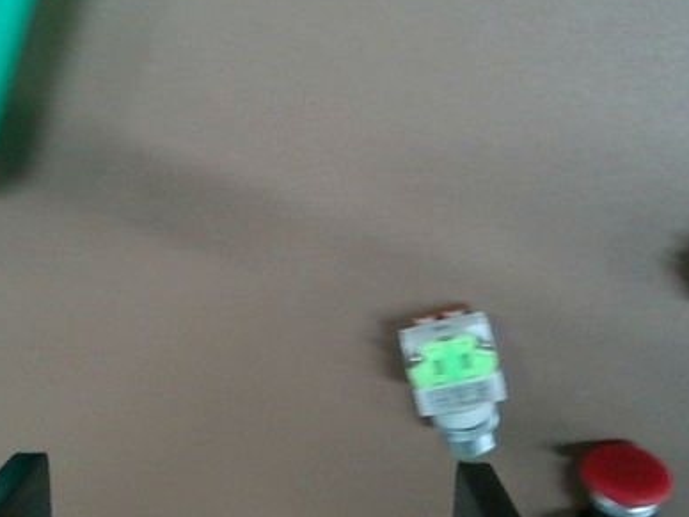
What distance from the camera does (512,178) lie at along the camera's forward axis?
0.982 ft

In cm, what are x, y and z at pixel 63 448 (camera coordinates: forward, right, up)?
(34.6, -14.5, -9.8)

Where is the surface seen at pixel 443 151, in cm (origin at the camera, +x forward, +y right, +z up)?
(29.5, 4.1, 4.5)

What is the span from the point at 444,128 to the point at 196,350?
15.4 centimetres

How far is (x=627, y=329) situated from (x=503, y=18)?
0.498 ft

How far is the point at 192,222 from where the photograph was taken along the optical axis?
0.305 m

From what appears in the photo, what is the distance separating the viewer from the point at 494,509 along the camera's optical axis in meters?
0.132

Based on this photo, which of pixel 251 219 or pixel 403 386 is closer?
pixel 251 219

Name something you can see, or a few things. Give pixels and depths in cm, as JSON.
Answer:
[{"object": "green-topped button", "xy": [451, 377], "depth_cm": 30.0}]

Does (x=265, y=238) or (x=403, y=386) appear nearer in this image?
(x=265, y=238)

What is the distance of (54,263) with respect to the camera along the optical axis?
1.021ft

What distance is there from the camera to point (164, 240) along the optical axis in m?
0.308

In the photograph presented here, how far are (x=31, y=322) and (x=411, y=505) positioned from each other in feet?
0.691

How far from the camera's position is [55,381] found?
1.092 feet

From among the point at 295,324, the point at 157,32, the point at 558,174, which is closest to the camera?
the point at 157,32

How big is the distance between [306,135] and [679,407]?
21.8 cm

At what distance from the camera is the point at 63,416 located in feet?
1.114

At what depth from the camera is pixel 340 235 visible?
0.307 m
